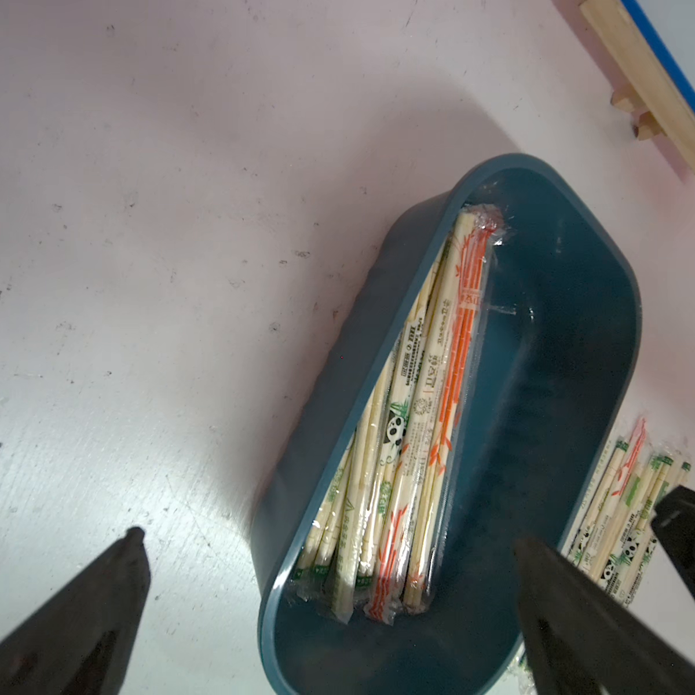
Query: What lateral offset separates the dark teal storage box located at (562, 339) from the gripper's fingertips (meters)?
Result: 0.159 m to the right.
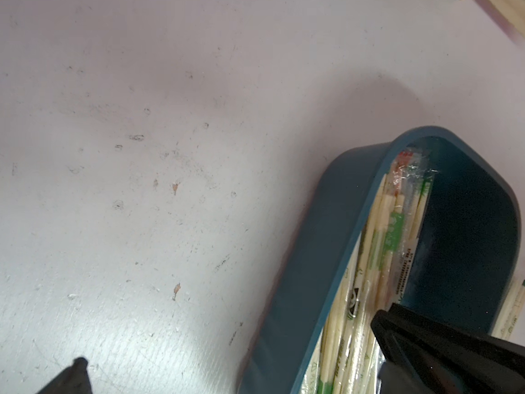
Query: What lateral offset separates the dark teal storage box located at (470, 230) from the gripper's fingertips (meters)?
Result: 0.201 m to the right.
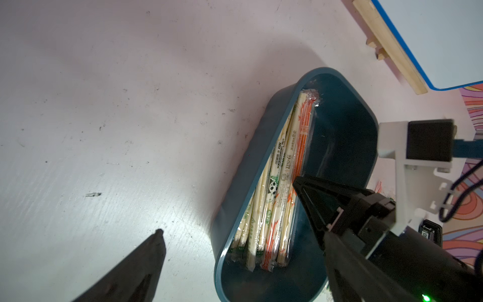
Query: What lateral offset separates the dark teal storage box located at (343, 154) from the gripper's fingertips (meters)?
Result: 0.153 m to the right.
